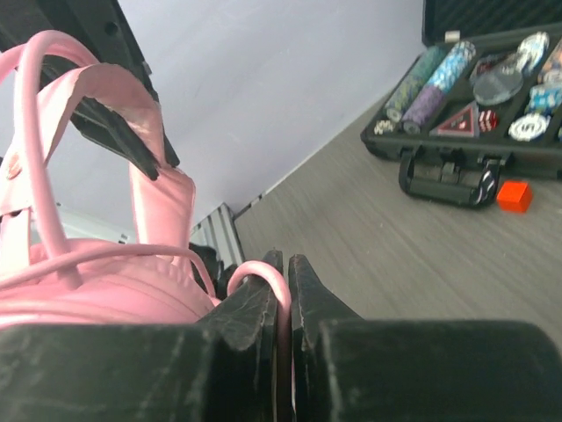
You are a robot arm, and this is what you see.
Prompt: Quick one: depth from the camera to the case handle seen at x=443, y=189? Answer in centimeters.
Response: 48.2 centimeters

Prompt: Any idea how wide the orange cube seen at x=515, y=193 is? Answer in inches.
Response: 1.4 inches

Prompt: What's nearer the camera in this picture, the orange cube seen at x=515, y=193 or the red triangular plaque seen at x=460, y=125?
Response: The orange cube

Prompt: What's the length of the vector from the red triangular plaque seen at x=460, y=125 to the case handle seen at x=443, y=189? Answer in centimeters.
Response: 9.0 centimeters

